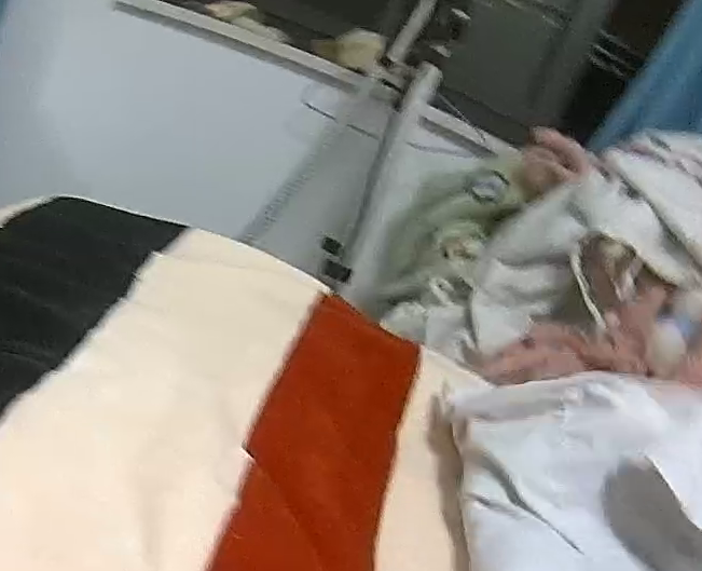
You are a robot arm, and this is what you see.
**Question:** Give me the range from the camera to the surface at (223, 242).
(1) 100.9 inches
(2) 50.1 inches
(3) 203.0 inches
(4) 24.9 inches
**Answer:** (4)

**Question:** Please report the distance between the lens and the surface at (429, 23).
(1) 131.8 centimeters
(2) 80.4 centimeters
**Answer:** (1)

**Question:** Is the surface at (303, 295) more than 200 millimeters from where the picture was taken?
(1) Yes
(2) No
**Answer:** (1)

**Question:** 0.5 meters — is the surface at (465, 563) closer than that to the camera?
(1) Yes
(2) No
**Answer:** (1)

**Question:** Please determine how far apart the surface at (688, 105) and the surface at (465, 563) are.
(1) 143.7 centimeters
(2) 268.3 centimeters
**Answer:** (1)

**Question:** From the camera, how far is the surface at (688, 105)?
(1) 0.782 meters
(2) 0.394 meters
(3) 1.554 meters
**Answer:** (3)

